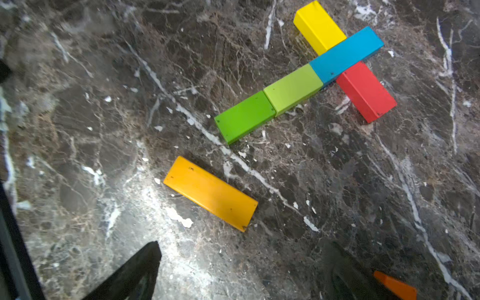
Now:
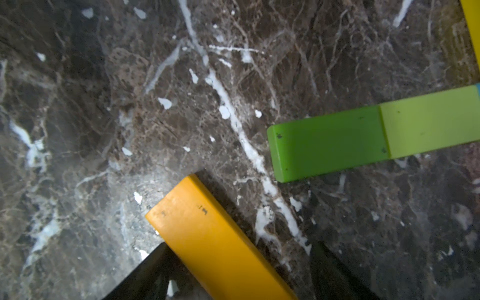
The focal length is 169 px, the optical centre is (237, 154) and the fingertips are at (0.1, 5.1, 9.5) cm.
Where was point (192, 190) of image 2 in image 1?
[183, 161]
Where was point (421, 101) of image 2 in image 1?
[284, 80]
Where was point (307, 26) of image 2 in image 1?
[220, 65]
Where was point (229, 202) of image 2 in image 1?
[207, 165]
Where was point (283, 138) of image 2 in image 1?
[220, 121]
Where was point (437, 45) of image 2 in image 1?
[291, 49]
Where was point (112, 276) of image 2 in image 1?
[154, 228]
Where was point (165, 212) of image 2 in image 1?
[172, 176]
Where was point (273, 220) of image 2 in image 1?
[233, 167]
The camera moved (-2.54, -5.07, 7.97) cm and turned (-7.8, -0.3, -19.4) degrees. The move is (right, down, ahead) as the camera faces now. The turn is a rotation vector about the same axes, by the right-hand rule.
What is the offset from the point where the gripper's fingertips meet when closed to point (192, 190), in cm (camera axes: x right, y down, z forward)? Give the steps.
Match in image 1: (183, 161)
Lens distortion: small
With the camera's turn undone = (183, 161) rotated by (7.8, 0.3, 19.4) degrees = (188, 120)
Disparity in y = 120 − 190 = -70 px
Pixels from centre = 120 − 154 = -34 px
Depth = (focal length × move down − pixels from centre × move ahead) ÷ disparity = (169 × (-5.07) − (-34) × 7.97) ÷ (-70) = (-856.83 − (-270.98)) ÷ (-70) = -585.85 ÷ (-70) = 8.4 cm
Right of the camera = (x − centre x) × depth ÷ focal length = (192 − 237) × 8.4 ÷ 169 = -2.2 cm
Down from the camera = (y − centre y) × depth ÷ focal length = (190 − 154) × 8.4 ÷ 169 = 1.8 cm
Offset = (right, down, depth) − fingertips = (-2.2, 1.8, 8.4) − (0.1, 5.1, 9.5) = (-2.3, -3.3, -1.1) cm
Would closing now pinch that exact spot? no
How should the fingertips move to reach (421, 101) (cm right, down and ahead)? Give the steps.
Match in image 1: (284, 80)
Lens distortion: small
With the camera's turn undone = (284, 80) rotated by (7.8, 0.3, 19.4) degrees = (315, 73)
Disparity in x = 315 − 421 = -106 px
Pixels from centre = 315 − 237 = 78 px
Depth = (focal length × move right − pixels from centre × move ahead) ÷ disparity = (169 × (-2.54) − 78 × 7.97) ÷ (-106) = (-429.26 − 621.66) ÷ (-106) = -1050.92 ÷ (-106) = 9.9 cm
Right of the camera ≈ 10.9 cm
Down from the camera ≈ -2.9 cm
Offset = (right, down, depth) − fingertips = (10.9, -2.9, 9.9) − (0.1, 5.1, 9.5) = (10.8, -8.0, 0.4) cm
Would closing now pinch that exact spot? no
